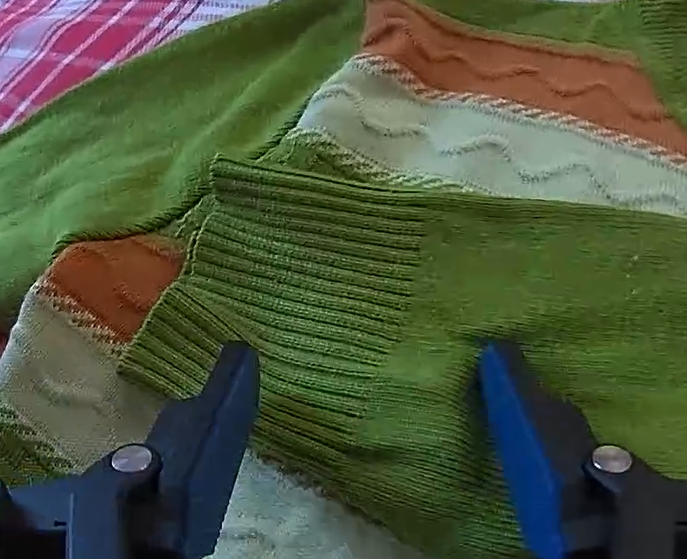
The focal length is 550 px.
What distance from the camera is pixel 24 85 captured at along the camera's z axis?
0.267 meters

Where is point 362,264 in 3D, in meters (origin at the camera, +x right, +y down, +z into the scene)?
(0.005, -0.004, 0.139)

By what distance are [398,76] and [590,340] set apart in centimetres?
11.1

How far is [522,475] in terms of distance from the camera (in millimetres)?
87

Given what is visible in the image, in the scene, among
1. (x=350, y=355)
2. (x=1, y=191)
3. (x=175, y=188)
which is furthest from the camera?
(x=1, y=191)

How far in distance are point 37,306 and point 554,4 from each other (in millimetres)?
209

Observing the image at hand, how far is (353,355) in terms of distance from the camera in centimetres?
12.9

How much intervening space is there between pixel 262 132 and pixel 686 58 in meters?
0.154

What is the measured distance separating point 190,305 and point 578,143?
0.400 feet

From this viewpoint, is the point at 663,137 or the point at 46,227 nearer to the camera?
the point at 663,137

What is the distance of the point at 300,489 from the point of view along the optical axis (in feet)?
0.382

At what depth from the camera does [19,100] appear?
0.258 meters

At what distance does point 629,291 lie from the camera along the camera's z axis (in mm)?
117

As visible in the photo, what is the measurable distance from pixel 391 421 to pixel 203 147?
115 millimetres

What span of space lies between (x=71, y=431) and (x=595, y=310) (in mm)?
135

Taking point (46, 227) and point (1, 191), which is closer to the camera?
point (46, 227)

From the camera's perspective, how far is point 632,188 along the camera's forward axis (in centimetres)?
13.8

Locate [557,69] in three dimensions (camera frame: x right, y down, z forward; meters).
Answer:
(0.075, -0.071, 0.169)

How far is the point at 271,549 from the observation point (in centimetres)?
10.8

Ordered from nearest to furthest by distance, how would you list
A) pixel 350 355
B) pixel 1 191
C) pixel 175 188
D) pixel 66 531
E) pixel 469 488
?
pixel 66 531, pixel 469 488, pixel 350 355, pixel 175 188, pixel 1 191

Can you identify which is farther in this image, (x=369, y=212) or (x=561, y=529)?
(x=369, y=212)

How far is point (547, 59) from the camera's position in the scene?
0.172 metres

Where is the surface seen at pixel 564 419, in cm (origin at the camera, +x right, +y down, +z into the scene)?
(3.9, 2.6, 8.9)
